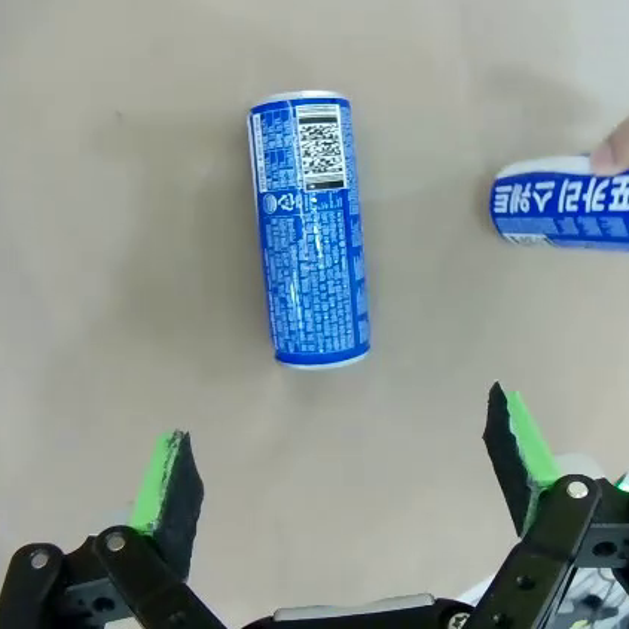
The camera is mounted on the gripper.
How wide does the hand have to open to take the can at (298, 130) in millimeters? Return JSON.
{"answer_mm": 48}
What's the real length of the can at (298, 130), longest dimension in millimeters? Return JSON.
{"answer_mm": 130}
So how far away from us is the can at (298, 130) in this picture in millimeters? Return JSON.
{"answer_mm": 238}
